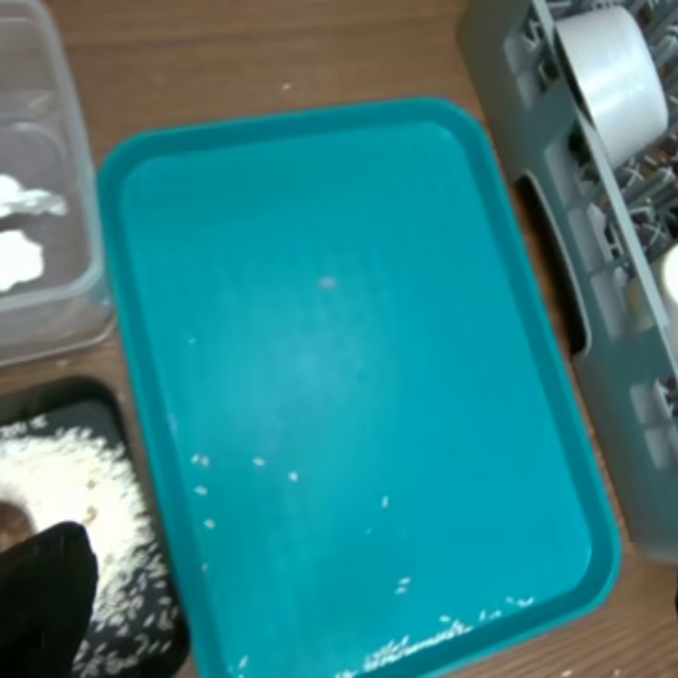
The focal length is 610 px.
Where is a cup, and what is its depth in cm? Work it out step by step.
Position in the image: (603, 53)
Endpoints: (578, 98), (652, 65)
Size in pixels = √((652 - 578)² + (98 - 65)²) = 81 px
Real size ≈ 5.4 cm
Depth = focal length × real size / size in pixels = 610 × 5.4 / 81 = 40.7 cm
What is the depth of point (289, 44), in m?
0.497
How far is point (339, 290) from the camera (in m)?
0.456
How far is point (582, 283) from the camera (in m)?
0.460
